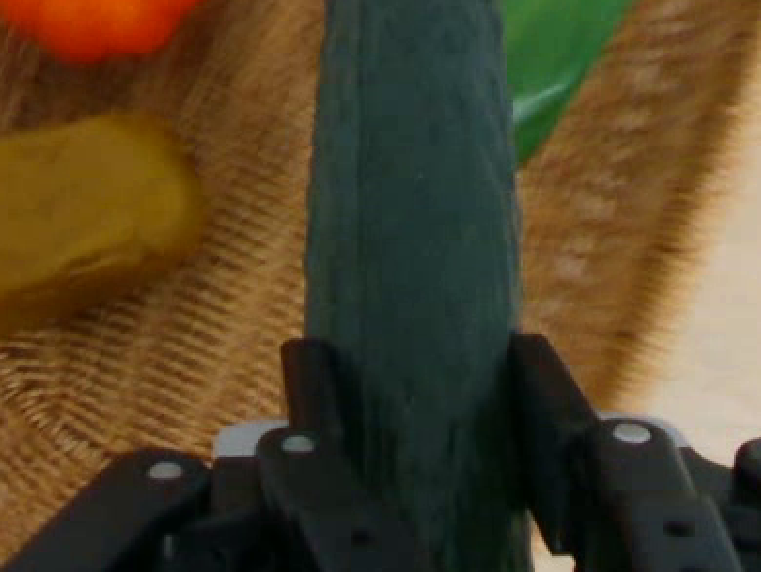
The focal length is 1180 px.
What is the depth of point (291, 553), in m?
0.13
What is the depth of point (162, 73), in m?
0.41
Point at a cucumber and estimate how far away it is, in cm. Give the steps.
Pixel: (414, 282)
Edge pixels: (310, 197), (513, 190)
Apparent size = sqrt((513 - 310)**2 + (197 - 190)**2) = 203 px
Real size ~ 3.3 cm
Distance from the camera = focal length * real size / apparent size = 1180 * 3.3 / 203 = 19.2 cm
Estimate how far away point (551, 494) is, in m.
0.16
